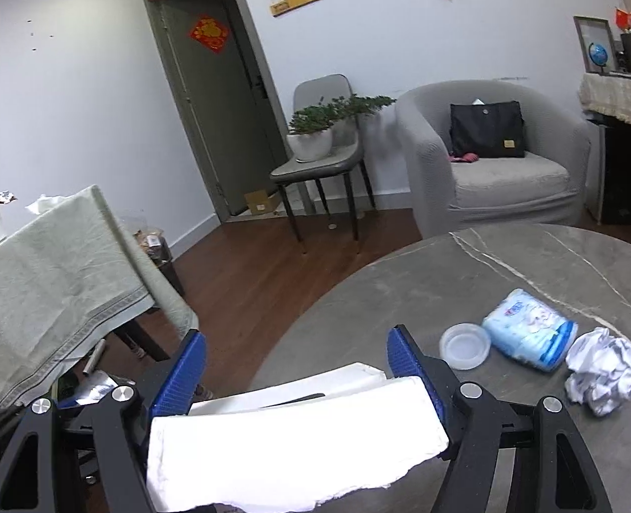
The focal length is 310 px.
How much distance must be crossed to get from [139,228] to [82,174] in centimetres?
52.9

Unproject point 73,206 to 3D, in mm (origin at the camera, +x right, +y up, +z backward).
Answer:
(-468, 94, -453)

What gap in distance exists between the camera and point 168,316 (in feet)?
2.07

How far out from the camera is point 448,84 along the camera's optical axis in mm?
1128

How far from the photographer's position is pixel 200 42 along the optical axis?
1.94m

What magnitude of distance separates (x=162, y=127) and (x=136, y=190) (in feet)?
1.73

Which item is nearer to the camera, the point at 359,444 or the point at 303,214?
the point at 359,444

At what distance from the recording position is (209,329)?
1210 millimetres

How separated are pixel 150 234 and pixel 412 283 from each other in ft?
5.26

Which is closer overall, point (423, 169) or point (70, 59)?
point (423, 169)

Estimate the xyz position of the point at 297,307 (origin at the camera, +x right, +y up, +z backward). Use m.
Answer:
(-0.072, -0.200, -1.201)

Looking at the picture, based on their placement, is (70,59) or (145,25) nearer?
(70,59)

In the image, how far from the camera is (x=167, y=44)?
1.74 m

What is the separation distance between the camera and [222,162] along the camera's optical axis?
234.6cm

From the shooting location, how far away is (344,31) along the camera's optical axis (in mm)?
1290

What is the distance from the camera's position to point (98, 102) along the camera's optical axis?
1.41 metres

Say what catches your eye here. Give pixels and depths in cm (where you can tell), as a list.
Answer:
- blue-and-white packet [529,329]: 18.4 cm
- clear round lid [465,345]
- crumpled paper ball [602,374]

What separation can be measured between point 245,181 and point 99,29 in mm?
1783
